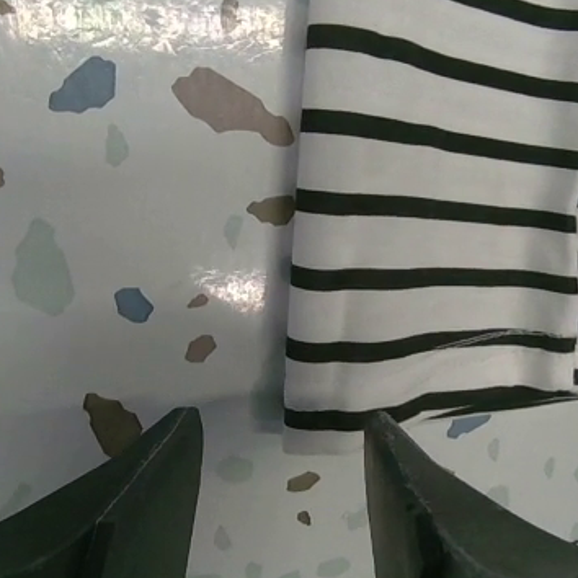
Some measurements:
- The striped cloth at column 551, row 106, relative to the gripper: left side or right side?
= right
- How far to go forward till I'm level with the striped cloth in inches?
= 3.4
